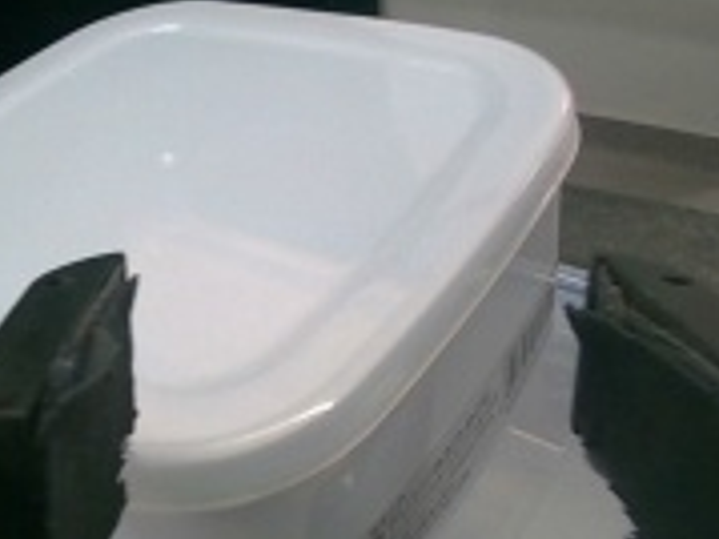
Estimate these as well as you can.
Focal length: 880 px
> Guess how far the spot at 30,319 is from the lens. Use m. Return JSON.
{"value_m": 0.09}
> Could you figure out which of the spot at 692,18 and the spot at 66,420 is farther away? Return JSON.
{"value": "spot at 692,18"}
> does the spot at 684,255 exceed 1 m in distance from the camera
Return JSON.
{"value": true}
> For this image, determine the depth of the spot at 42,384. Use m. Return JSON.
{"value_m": 0.07}
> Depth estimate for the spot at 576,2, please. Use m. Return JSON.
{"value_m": 1.61}
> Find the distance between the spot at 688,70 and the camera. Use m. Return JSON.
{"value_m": 1.59}
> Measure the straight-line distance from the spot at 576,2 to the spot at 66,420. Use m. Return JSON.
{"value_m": 1.67}
